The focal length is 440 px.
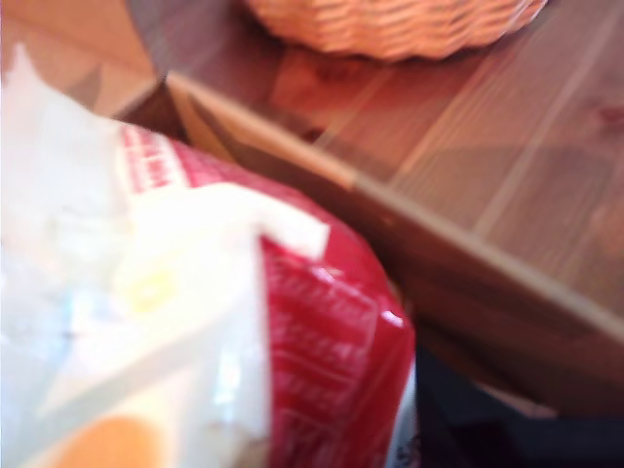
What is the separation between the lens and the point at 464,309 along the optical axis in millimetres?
148

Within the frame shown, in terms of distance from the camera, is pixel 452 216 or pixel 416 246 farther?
pixel 452 216

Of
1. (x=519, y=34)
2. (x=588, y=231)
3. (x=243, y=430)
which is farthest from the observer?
(x=519, y=34)

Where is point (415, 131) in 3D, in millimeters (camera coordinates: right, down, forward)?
(52, -58, 238)

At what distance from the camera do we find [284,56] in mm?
274

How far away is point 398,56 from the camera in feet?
0.771

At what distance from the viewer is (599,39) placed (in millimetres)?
268

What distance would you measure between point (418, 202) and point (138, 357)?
0.572ft

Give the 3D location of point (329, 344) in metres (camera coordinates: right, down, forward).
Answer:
(0.002, 0.018, 0.074)

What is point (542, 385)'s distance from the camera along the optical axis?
151 millimetres

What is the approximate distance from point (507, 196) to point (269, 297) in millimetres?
174

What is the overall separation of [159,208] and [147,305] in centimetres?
2.4

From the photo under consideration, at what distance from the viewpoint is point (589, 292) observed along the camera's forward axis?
0.187 meters

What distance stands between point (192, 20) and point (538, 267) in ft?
0.857

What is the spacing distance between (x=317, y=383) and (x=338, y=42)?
20.3cm

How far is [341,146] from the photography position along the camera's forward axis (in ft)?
0.771

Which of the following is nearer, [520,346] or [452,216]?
[520,346]

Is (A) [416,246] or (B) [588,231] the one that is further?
(B) [588,231]

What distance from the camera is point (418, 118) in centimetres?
24.2

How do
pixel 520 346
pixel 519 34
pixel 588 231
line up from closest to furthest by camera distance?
pixel 520 346 < pixel 588 231 < pixel 519 34

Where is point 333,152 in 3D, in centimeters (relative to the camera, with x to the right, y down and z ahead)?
(0.8, -4.6, 23.3)

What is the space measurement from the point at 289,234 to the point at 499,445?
4.7 cm

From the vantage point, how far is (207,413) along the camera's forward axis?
0.197 feet
